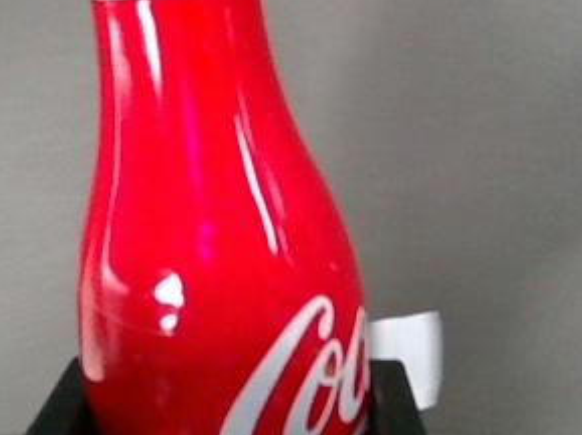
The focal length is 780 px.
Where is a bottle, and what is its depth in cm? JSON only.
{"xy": [220, 291], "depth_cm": 11.3}
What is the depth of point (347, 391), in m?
0.126
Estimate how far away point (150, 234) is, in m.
0.115
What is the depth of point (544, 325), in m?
0.228
